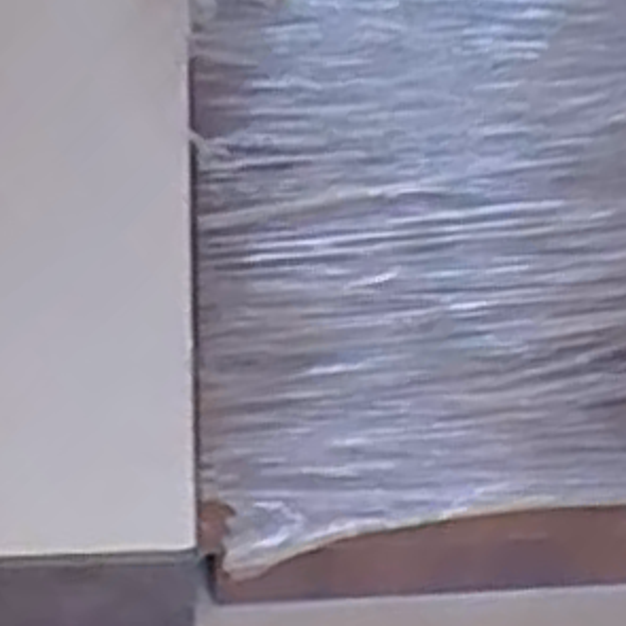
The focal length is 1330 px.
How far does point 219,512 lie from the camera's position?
1334 millimetres

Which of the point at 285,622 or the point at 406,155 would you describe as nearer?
the point at 406,155

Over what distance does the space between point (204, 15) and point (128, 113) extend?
0.553 ft

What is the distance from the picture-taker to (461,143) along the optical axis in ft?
4.182

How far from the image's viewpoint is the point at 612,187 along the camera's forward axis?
1.287 m

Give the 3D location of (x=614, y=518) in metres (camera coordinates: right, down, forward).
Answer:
(0.327, 0.223, 1.424)

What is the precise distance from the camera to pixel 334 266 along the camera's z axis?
1272mm

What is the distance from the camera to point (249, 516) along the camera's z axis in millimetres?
1339

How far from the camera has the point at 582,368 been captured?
4.402 feet

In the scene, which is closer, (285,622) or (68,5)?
(68,5)

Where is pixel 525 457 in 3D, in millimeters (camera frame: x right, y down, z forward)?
(220, 149, 1366)

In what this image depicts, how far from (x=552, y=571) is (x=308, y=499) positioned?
314mm

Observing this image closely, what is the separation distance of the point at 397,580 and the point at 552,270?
0.387 metres

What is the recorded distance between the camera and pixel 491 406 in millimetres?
1341

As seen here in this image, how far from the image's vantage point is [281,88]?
122.4 centimetres

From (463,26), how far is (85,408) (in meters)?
0.516

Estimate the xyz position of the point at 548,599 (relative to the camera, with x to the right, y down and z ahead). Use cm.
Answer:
(26.2, 31.8, 145.5)

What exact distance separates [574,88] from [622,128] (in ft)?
0.205

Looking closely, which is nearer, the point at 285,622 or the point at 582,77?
the point at 582,77

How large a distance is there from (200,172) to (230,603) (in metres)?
0.489

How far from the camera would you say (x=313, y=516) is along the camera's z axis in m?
1.344
